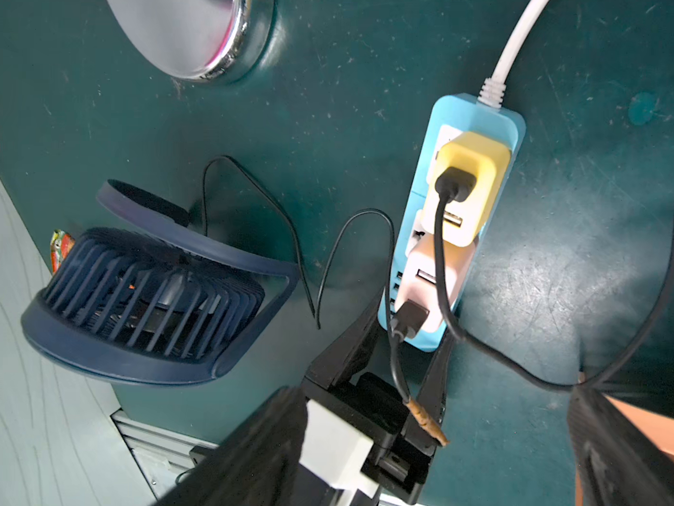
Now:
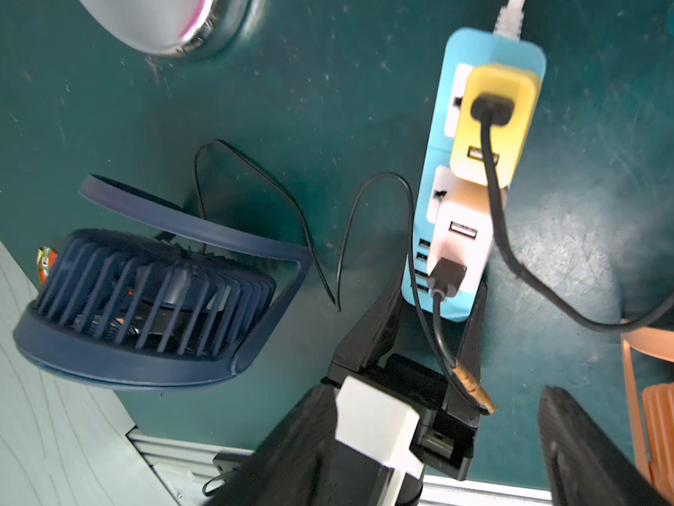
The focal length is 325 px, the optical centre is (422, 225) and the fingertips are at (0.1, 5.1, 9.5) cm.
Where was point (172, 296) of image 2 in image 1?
[167, 298]
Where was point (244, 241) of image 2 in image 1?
[238, 257]
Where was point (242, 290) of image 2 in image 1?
[230, 300]
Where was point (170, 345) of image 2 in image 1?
[159, 344]
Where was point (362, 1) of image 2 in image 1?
[365, 56]
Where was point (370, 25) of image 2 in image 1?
[371, 77]
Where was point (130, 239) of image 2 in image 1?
[136, 240]
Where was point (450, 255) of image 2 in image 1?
[415, 298]
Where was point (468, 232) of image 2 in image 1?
[432, 280]
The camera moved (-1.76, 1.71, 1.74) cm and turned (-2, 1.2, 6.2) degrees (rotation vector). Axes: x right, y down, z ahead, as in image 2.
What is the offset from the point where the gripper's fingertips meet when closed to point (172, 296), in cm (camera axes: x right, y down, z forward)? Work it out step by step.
In image 1: (167, 298)
Lens distortion: small
Without the rotation = (167, 298) rotated by (2, -1.2, -6.2) degrees = (167, 315)
Parallax in y = 315 - 296 = 19 px
Pixels from centre = 315 - 225 = 90 px
Depth = (focal length * move down - pixels from centre * move ahead) / parallax = (325 * 1.71 - 90 * 1.74) / 19 = (555.75 - 156.6) / 19 = 399.15 / 19 = 21.0 cm
Right of the camera: about -16.3 cm
Down from the camera: about 4.3 cm
Offset = (right, down, depth) - fingertips = (-16.3, 4.3, 21.0) - (0.1, 5.1, 9.5) = (-16.4, -0.8, 11.5) cm
Between the fingers? no
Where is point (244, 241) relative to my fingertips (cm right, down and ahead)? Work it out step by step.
In image 1: (238, 257)
Lens distortion: small
Without the rotation = (238, 257) rotated by (2, -1.2, -6.2) degrees = (234, 266)
Parallax in y = 266 - 241 = 25 px
Pixels from centre = 266 - 225 = 41 px
Depth = (focal length * move down - pixels from centre * move ahead) / parallax = (325 * 1.71 - 41 * 1.74) / 25 = (555.75 - 71.34) / 25 = 484.41 / 25 = 19.4 cm
Right of the camera = (x - centre x) * depth / focal length = (244 - 422) * 19.4 / 325 = -10.6 cm
Down from the camera = (y - centre y) * depth / focal length = (241 - 225) * 19.4 / 325 = 1.0 cm
Offset = (right, down, depth) - fingertips = (-10.6, 1.0, 19.4) - (0.1, 5.1, 9.5) = (-10.7, -4.1, 9.9) cm
Between the fingers? no
